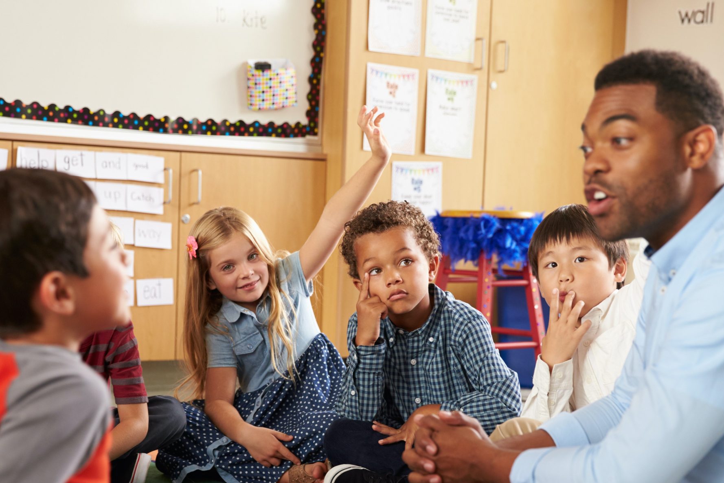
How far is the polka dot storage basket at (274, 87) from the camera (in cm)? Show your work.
Edges: (246, 84), (296, 84)
Real span ~ 21.8 cm
Span in pixels = 296 - 246 = 50 px
Focal length ~ 970 px
Distance from the camera = focal length * real span / span in pixels = 970 * 21.8 / 50 = 422.9 cm
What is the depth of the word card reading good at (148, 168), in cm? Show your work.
Edges: (126, 168), (164, 168)
Real span ~ 15.6 cm
Span in pixels = 164 - 126 = 38 px
Distance from the camera = focal length * real span / span in pixels = 970 * 15.6 / 38 = 398.2 cm
